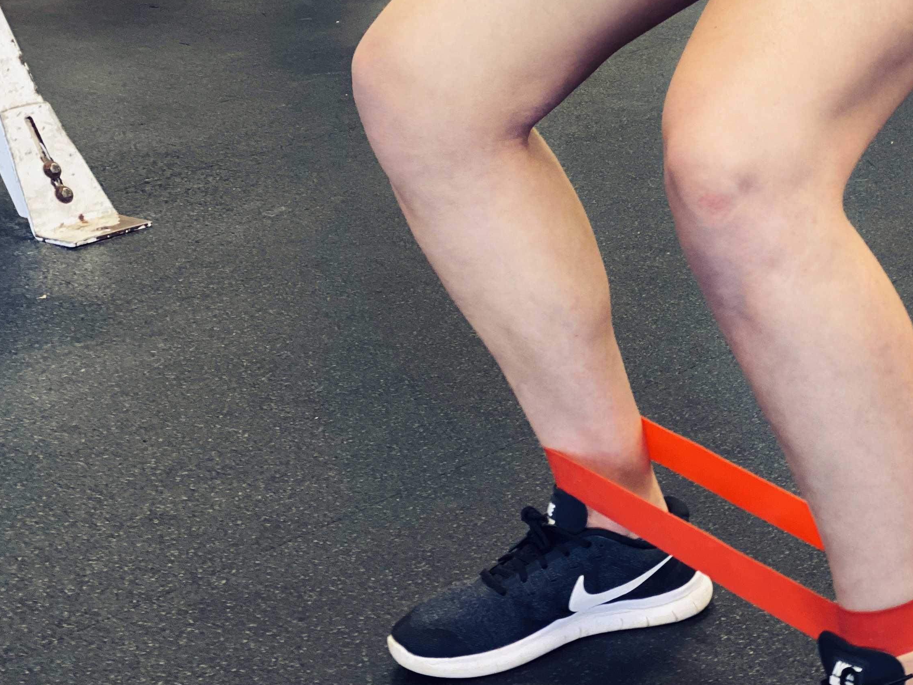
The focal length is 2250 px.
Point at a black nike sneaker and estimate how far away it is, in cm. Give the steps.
Location: (549, 597)
Opposite edges: (391, 645), (679, 560)
Apparent size = sqrt((679 - 391)**2 + (645 - 560)**2) = 300 px
Physical size ~ 25.5 cm
Distance from the camera = focal length * physical size / apparent size = 2250 * 25.5 / 300 = 191.2 cm
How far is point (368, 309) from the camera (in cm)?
266.6
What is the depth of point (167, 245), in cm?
293.2
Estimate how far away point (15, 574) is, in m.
2.06
